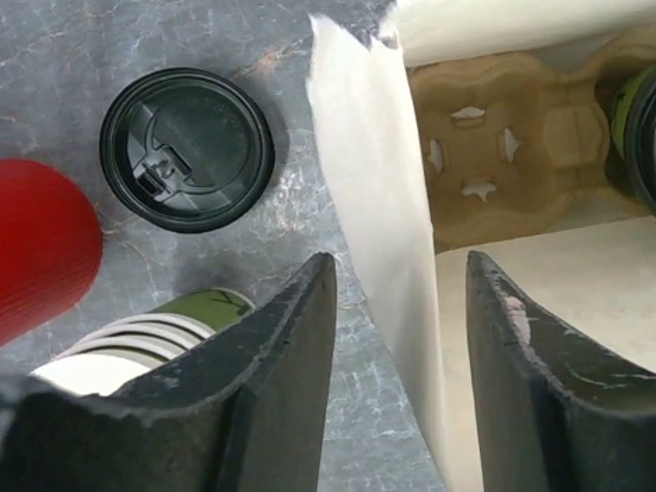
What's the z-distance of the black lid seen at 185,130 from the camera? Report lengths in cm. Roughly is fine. Maybe 35 centimetres.
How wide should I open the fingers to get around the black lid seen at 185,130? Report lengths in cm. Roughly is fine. 9 centimetres or so.
